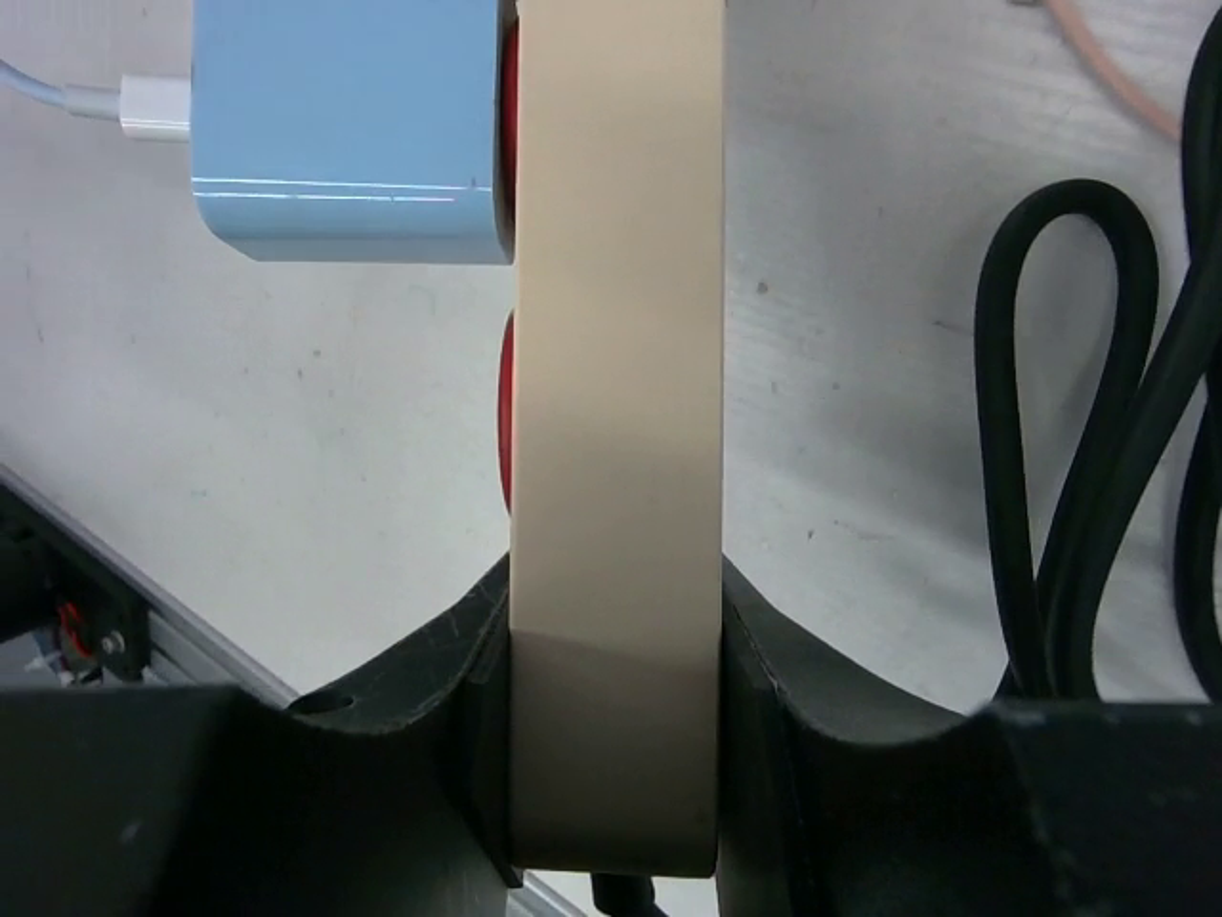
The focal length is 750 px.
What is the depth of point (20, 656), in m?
0.513
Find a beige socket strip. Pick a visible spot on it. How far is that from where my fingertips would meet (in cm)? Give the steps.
Where the fingertips would meet: at (619, 561), depth ≈ 14.9 cm
Beige socket strip: at (621, 190), depth ≈ 9.7 cm
Ahead = object depth - fingertip depth = 9.7 - 14.9 = -5.2 cm
Right of the fingertips ≈ 0.1 cm
Down from the fingertips ≈ -5.4 cm
Straight-line distance = √(ahead² + right² + down²) = √((-5.2)² + 0.1² + (-5.4)²) = 7.5 cm
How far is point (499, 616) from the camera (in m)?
0.104
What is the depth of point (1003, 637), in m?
0.190
